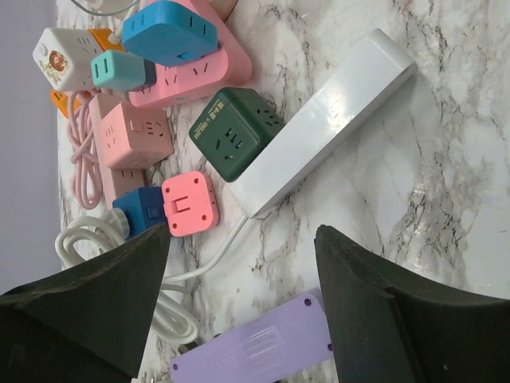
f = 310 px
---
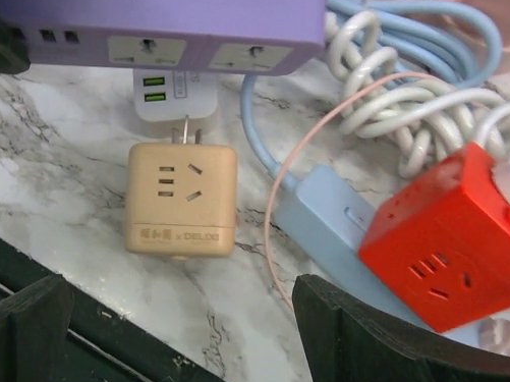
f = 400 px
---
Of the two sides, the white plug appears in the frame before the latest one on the right.
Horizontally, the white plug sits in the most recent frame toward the left.
